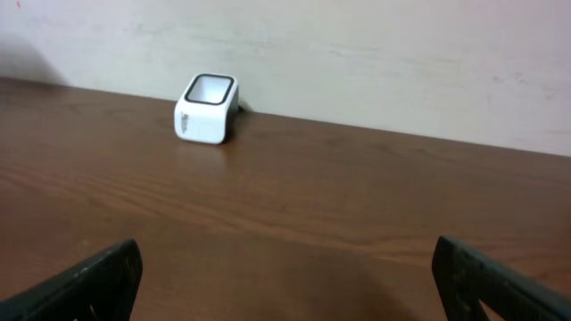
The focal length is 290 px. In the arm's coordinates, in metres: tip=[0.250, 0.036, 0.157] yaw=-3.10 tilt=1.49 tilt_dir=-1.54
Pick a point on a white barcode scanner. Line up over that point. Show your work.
White barcode scanner: at (207, 105)
Spot straight below the gripper: below the picture
Error right in the picture ~ -0.118 m
Error up in the picture ~ 0.379 m
Picture right, in the arm's axes = (cos(yaw), sin(yaw)) = (cos(-3.10), sin(-3.10)) = (-0.999, -0.042)
Picture up, in the arm's axes = (-sin(yaw), cos(yaw)) = (0.042, -0.999)
Move = error right * picture right + error up * picture up = -0.118 * (-0.999, -0.042) + 0.379 * (0.042, -0.999) = (0.134, -0.374) m
Goal = tip + move = (0.250, 0.036) + (0.134, -0.374) = (0.384, -0.338) m
Length of the move = sqrt(0.134**2 + (-0.374)**2) = 0.397 m
Lined up before moving (within 0.02 m)? 0.397 >= 0.02, so no
